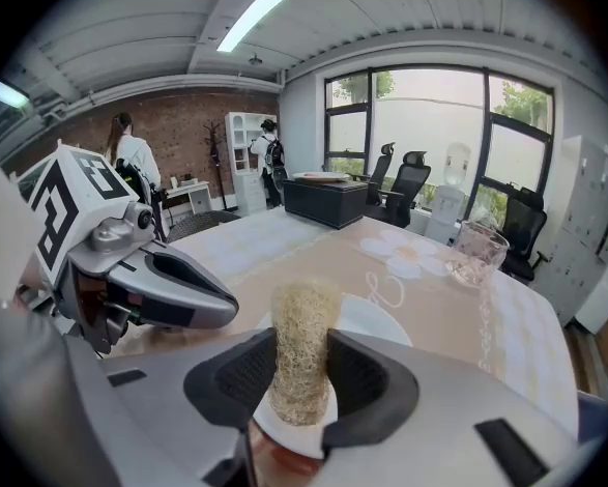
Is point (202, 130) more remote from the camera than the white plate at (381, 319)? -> yes
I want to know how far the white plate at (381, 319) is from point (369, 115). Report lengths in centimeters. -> approximately 291.0 centimeters
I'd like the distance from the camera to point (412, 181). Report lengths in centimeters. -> approximately 131.6 centimeters
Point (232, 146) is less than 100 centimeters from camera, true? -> no
